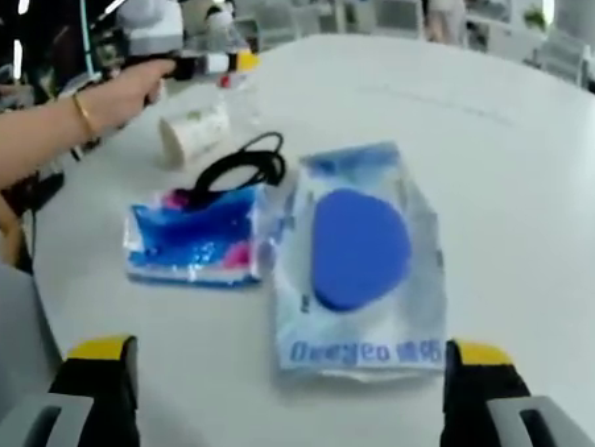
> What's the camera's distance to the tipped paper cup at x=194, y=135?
The tipped paper cup at x=194, y=135 has a depth from the camera of 0.320 m.
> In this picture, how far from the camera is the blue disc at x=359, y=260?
The blue disc at x=359, y=260 appears at a camera distance of 0.193 m.
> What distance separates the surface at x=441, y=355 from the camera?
The distance from the camera to the surface at x=441, y=355 is 0.134 m.
